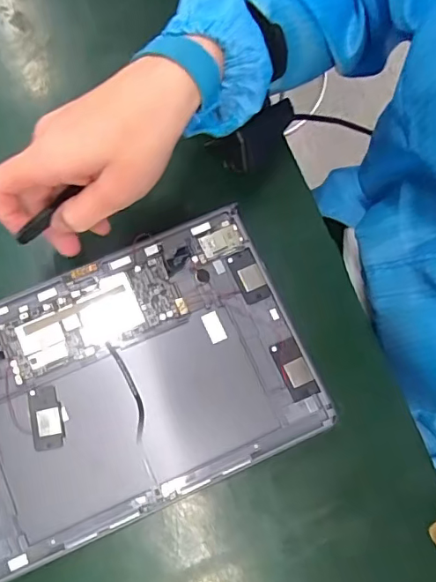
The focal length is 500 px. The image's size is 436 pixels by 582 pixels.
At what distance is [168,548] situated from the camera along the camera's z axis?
0.328 m

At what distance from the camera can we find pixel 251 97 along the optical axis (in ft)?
1.038

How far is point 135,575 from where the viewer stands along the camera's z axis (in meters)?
0.324

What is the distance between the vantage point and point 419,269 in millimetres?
399

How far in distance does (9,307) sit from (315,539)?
261 mm

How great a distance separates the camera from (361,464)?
1.153ft

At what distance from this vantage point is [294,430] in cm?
33.1

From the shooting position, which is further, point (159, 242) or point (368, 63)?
point (368, 63)

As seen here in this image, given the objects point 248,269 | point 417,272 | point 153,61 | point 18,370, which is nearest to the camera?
point 153,61

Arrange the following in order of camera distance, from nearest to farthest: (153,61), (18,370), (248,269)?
(153,61) < (18,370) < (248,269)

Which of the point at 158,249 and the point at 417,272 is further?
the point at 417,272

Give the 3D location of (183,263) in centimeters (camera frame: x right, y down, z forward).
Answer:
(-2.5, -1.9, 35.2)

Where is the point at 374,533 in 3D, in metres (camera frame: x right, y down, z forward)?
(0.106, 0.165, 0.345)

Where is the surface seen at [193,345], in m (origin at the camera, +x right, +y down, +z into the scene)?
(-0.017, 0.038, 0.343)

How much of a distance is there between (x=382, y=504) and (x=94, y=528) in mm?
195

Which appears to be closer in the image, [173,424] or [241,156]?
[173,424]

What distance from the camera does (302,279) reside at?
37.7cm

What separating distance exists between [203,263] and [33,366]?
136mm

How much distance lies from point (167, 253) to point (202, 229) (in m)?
0.031

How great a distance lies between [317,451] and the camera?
352mm

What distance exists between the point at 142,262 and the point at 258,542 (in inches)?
8.12

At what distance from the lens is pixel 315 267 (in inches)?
15.07
